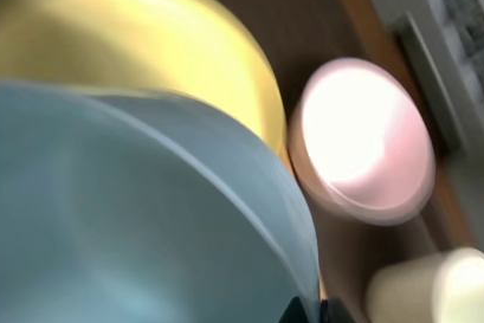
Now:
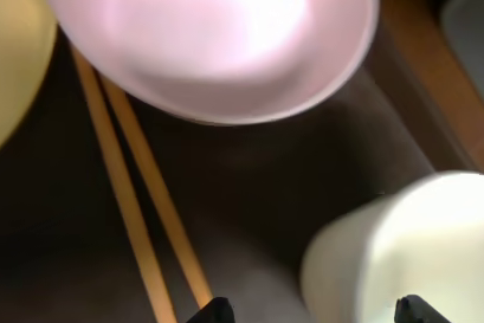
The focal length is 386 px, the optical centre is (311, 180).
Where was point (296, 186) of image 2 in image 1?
[369, 249]
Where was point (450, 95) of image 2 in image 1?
[445, 208]
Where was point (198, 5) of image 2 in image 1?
[331, 143]
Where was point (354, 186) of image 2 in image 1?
[396, 253]
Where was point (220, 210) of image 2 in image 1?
[332, 256]
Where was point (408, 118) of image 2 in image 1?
[425, 219]
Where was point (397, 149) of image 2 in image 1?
[418, 236]
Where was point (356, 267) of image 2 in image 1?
[433, 285]
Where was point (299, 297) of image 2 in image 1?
[367, 313]
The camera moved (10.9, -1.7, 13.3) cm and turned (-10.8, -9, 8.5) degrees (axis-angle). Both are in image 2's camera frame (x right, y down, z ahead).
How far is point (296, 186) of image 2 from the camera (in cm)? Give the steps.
Same point in image 1: (369, 249)
Lens distortion: small
Without the rotation = (369, 249) rotated by (10.8, 9, -8.5) degrees = (436, 163)
Shift in x = 436 − 296 = 140 px
Pixels from centre = 436 − 311 = 125 px
Depth = (focal length × move right − pixels from centre × move ahead) ÷ shift = (386 × 10.9 − 125 × 13.3) ÷ 140 = (4207.4 − 1662.5) ÷ 140 = 2544.9 ÷ 140 = 18.2 cm
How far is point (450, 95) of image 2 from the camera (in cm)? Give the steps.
Same point in image 1: (445, 208)
Lens distortion: small
Without the rotation = (445, 208) rotated by (10.8, 9, -8.5) degrees = (516, 108)
Shift in x = 516 − 450 = 66 px
Pixels from centre = 516 − 311 = 205 px
Depth = (focal length × move right − pixels from centre × move ahead) ÷ shift = (386 × 10.9 − 205 × 13.3) ÷ 66 = (4207.4 − 2726.5) ÷ 66 = 1480.9 ÷ 66 = 22.4 cm
